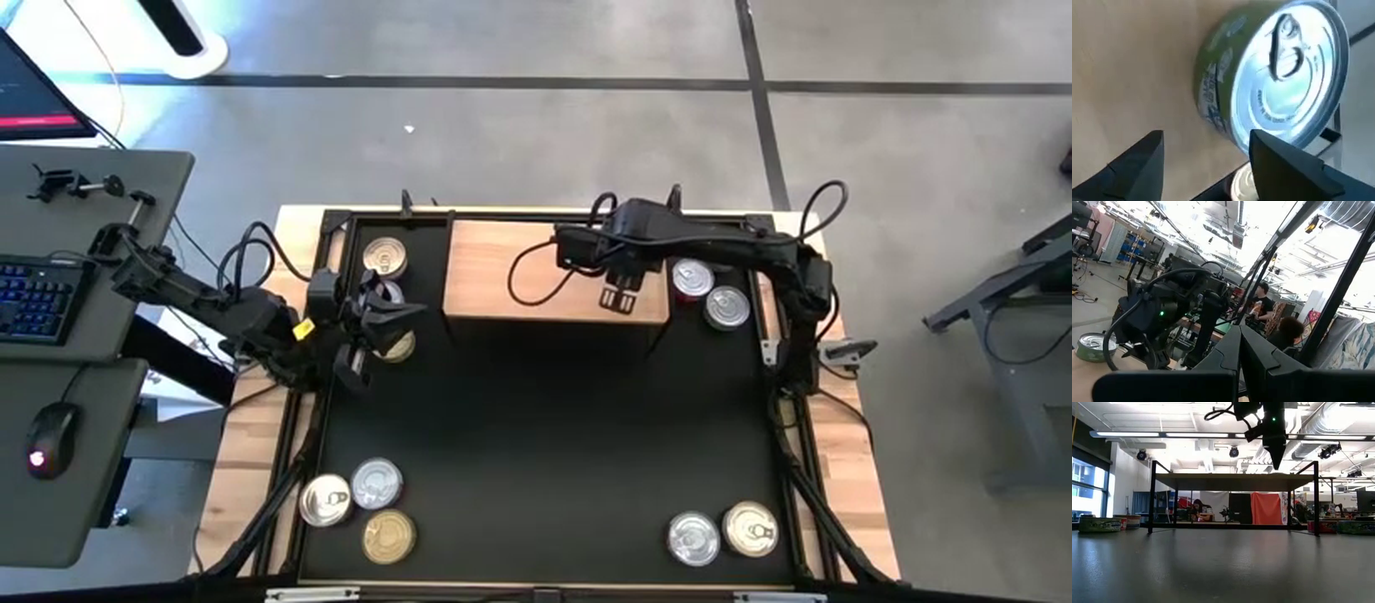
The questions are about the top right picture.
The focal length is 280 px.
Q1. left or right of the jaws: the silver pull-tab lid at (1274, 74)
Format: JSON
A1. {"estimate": "right"}

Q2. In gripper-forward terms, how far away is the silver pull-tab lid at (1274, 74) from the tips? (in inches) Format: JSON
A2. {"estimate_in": 1.5}

